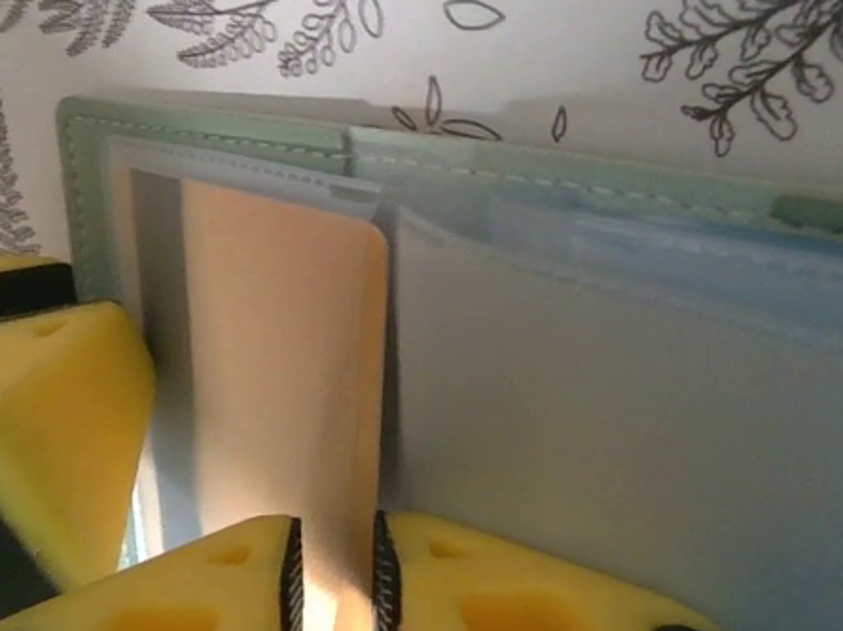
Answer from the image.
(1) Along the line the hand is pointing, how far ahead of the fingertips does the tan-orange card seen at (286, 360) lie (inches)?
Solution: 0.7
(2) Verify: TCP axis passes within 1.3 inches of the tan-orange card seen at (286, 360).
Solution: yes
